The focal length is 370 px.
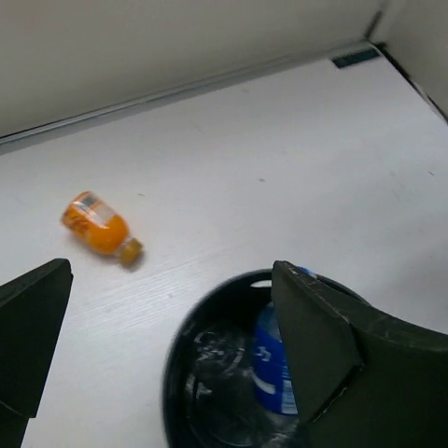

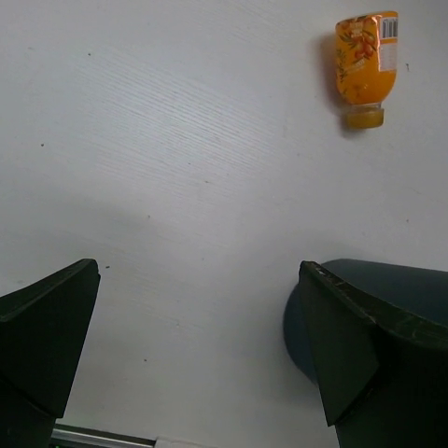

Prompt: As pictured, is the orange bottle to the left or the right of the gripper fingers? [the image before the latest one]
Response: left

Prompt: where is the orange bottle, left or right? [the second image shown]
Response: right

